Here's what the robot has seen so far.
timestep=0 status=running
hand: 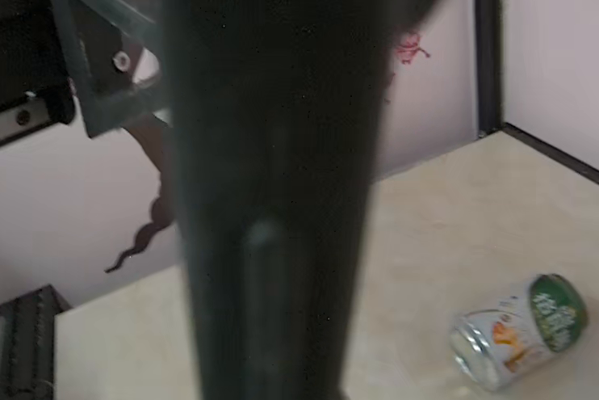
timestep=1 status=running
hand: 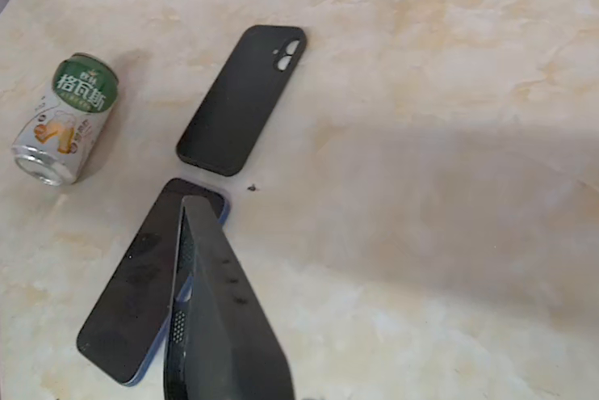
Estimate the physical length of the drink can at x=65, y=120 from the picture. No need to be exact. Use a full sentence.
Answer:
Measured end to end, the drink can at x=65, y=120 is approximately 12 cm.
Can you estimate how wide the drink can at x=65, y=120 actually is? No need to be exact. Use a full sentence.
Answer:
To grasp the drink can at x=65, y=120, the gripper must open about 6 cm.
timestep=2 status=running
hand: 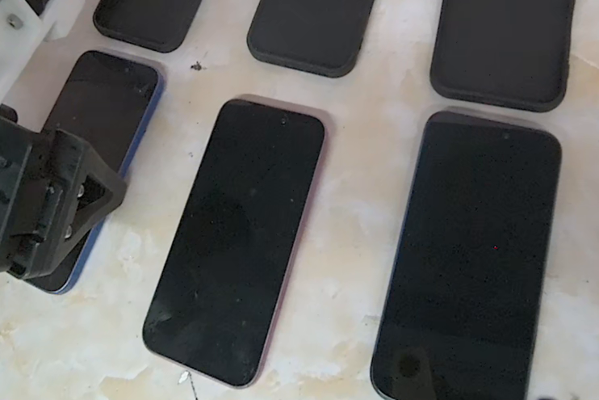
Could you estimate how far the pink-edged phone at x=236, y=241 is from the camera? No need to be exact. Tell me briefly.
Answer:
The depth at the pink-edged phone at x=236, y=241 is 31 cm.
